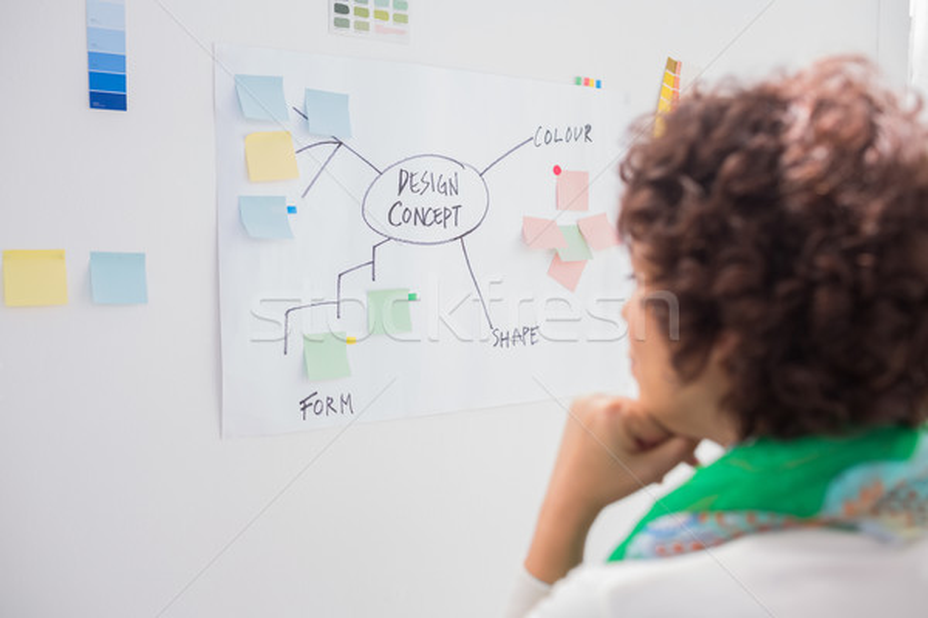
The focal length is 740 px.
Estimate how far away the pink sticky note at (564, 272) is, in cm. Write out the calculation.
Edges: (550, 264), (581, 276)
Real span ≈ 7.1 cm
Span in pixels = √((581 − 550)² + (276 − 264)²) = 33 px
Depth = focal length × real span / span in pixels = 740 × 7.1 / 33 = 159.2 cm
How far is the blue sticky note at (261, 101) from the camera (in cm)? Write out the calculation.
Edges: (237, 98), (285, 98)
Real span ≈ 7.9 cm
Span in pixels = 285 − 237 = 48 px
Depth = focal length × real span / span in pixels = 740 × 7.9 / 48 = 121.8 cm
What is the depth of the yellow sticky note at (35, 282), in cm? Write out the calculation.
Edges: (2, 278), (66, 278)
Real span ≈ 9.4 cm
Span in pixels = 66 − 2 = 64 px
Depth = focal length × real span / span in pixels = 740 × 9.4 / 64 = 108.7 cm
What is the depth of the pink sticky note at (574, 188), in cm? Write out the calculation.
Edges: (572, 170), (572, 211)
Real span ≈ 8.5 cm
Span in pixels = 211 − 170 = 41 px
Depth = focal length × real span / span in pixels = 740 × 8.5 / 41 = 153.4 cm
